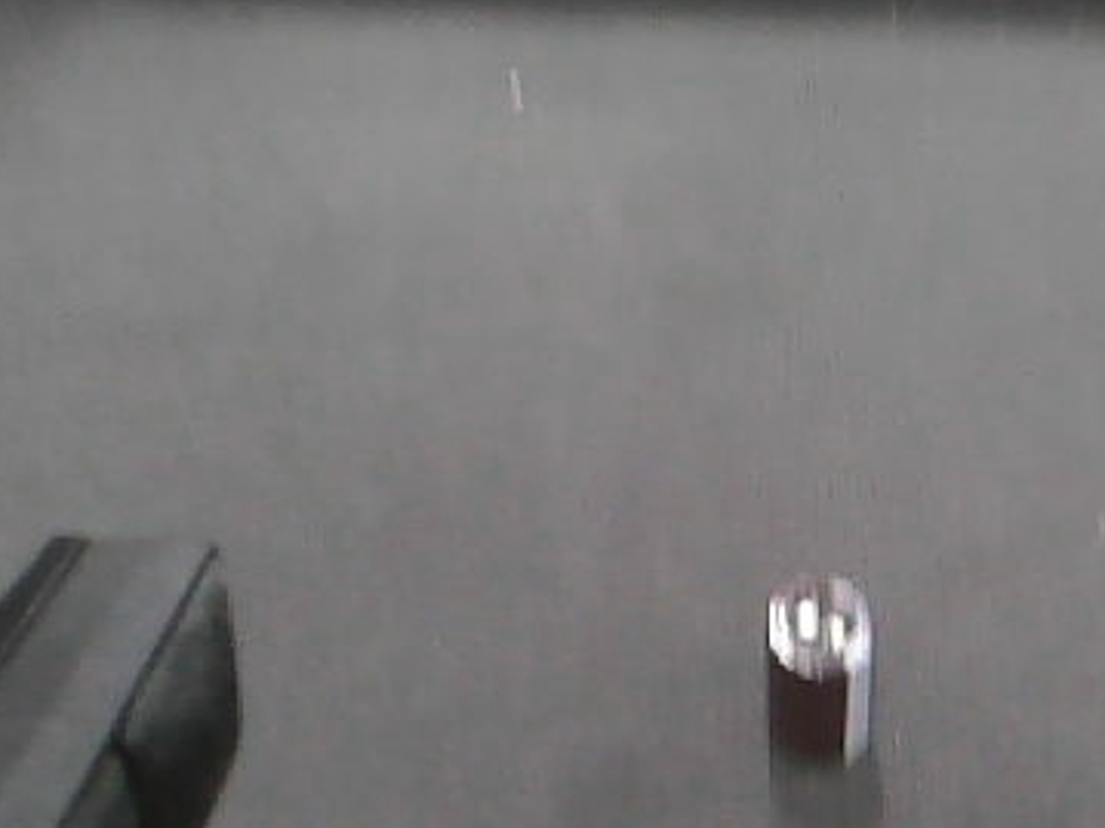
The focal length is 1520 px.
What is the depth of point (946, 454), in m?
0.551
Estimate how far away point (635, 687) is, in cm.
46.1
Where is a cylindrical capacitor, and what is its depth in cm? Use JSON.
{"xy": [820, 617], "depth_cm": 43.0}
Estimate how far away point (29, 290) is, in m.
0.624
